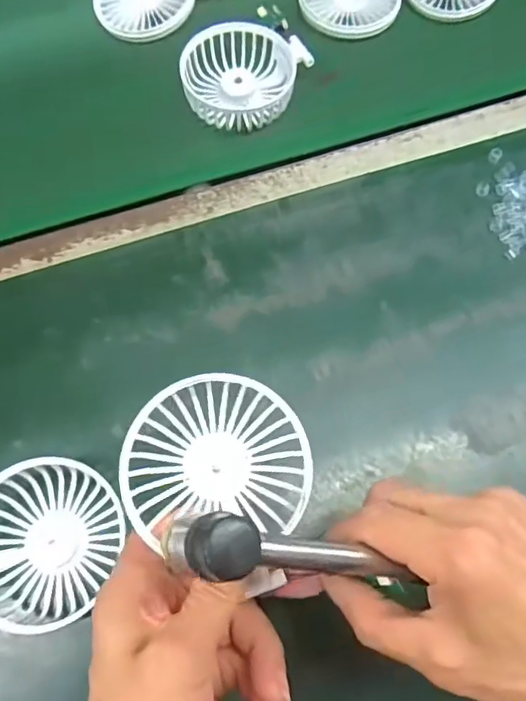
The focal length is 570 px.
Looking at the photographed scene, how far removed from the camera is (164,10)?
48.1 centimetres

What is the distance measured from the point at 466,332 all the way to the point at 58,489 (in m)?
0.283

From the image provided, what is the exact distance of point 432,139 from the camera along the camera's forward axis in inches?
17.48

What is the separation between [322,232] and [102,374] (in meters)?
0.184

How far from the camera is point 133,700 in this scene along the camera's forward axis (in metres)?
0.211

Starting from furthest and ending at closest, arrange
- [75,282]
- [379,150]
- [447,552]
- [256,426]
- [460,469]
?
[379,150], [75,282], [460,469], [256,426], [447,552]

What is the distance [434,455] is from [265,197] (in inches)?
8.63

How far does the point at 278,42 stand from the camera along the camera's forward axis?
456 mm

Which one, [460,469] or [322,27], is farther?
[322,27]

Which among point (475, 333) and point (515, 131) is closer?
point (475, 333)

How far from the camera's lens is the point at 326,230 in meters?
0.413

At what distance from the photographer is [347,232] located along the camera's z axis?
0.412m

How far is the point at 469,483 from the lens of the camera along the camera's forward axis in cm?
35.9

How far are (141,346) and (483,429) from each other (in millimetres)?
231

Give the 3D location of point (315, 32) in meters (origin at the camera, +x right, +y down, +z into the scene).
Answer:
(0.046, -0.279, 0.499)

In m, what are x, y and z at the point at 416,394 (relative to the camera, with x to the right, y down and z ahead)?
(0.102, 0.029, 0.380)

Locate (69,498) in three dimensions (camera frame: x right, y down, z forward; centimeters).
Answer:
(-11.7, 8.9, 34.7)

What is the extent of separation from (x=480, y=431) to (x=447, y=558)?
0.174 m

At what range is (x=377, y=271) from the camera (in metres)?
0.403

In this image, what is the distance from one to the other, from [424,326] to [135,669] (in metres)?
0.273

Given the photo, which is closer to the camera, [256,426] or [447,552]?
[447,552]

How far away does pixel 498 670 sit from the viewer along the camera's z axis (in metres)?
0.215

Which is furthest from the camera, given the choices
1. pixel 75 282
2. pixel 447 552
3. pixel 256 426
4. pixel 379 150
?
pixel 379 150
